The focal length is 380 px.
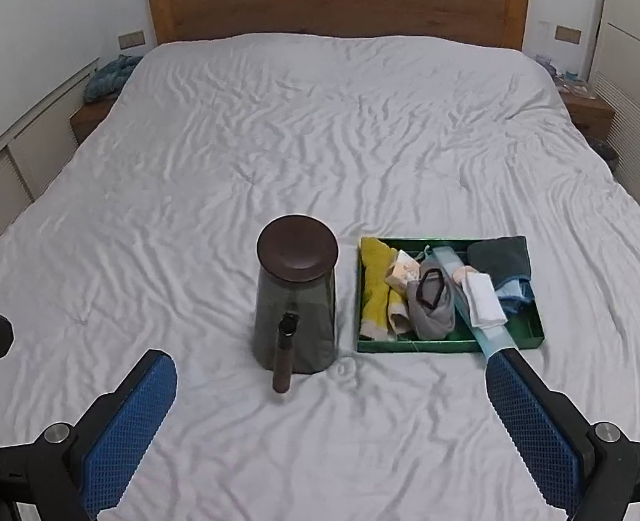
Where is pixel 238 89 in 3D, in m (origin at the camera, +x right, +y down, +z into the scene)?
(-0.279, -0.578, 1.208)

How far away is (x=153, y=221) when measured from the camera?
785mm

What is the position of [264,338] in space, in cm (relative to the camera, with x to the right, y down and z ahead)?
(-7.3, 10.4, 50.7)

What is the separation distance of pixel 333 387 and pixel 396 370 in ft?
0.293

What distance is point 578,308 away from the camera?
21.25 inches

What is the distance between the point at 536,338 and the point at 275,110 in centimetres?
94.3

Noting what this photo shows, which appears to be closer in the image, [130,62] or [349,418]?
[349,418]

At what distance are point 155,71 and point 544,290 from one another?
1.562 m

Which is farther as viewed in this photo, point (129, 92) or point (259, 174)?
point (129, 92)

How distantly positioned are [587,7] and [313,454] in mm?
2117

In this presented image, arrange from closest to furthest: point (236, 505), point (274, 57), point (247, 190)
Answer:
1. point (236, 505)
2. point (247, 190)
3. point (274, 57)

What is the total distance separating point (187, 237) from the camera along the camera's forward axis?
0.744 meters

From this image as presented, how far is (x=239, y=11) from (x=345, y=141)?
41.80 inches

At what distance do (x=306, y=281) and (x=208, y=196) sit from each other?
499mm

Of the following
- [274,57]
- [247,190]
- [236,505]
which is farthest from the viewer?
[274,57]

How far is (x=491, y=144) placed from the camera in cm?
90.6

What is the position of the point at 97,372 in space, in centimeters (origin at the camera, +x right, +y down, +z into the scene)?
(-36.1, 18.8, 53.6)

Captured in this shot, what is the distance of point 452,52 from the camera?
120.3cm

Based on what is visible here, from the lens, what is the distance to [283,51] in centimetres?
131.5

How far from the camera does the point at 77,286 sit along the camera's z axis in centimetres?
66.3

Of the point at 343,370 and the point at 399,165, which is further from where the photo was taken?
the point at 399,165

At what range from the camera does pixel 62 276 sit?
26.92 inches

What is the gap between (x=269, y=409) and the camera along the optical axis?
0.495 meters
